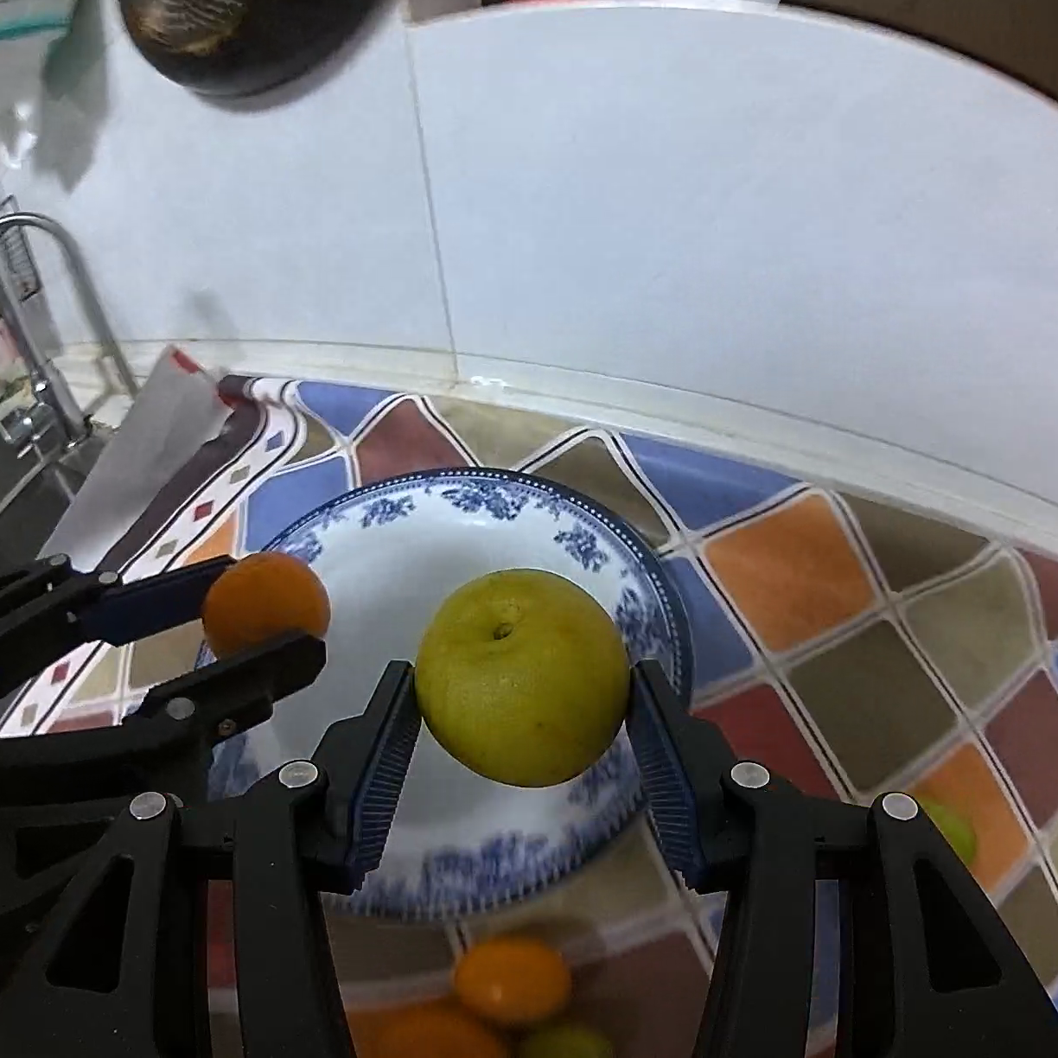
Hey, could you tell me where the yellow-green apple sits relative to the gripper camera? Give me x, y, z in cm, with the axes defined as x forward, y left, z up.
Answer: (9.8, 0.0, -2.7)
